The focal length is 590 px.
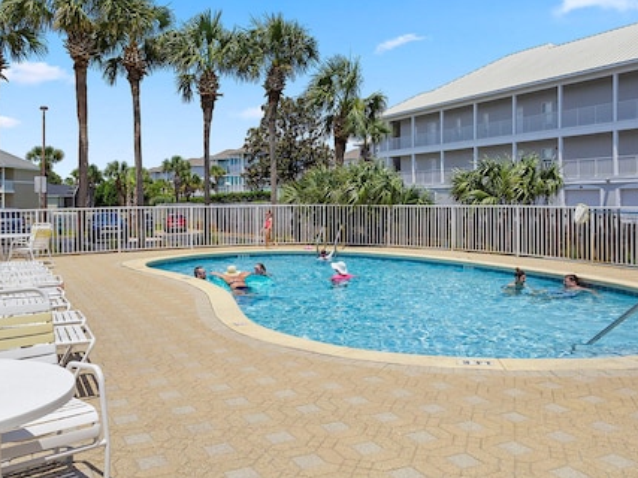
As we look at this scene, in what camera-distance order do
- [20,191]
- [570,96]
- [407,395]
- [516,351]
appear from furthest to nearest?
[20,191] > [570,96] > [516,351] > [407,395]

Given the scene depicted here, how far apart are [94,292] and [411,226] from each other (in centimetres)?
1103

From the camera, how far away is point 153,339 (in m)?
7.02

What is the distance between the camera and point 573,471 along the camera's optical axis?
3575 mm

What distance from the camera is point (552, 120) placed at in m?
32.0

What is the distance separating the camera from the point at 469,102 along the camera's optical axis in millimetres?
35924

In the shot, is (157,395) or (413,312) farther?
(413,312)

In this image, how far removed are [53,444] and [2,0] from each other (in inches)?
970

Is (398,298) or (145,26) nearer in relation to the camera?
(398,298)

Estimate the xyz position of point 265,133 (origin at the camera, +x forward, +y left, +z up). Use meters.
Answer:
(51.64, 4.70, 9.22)

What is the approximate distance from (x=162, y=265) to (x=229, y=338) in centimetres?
1006

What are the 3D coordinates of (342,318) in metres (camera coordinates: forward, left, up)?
(10.95, -0.44, -1.46)

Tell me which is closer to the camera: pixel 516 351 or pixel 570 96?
pixel 516 351

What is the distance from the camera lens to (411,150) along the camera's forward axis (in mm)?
40357

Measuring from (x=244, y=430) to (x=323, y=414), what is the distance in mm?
631

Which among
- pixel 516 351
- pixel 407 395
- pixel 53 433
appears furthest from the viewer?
pixel 516 351

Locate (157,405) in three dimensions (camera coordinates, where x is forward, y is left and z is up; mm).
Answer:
(4760, 1278, -1315)

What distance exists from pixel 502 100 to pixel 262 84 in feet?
54.4

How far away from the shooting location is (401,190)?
19809mm

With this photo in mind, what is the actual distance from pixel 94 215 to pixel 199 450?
51.0 feet

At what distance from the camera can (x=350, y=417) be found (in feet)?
14.6

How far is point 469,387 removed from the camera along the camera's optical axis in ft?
17.1

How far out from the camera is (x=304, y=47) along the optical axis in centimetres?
2540
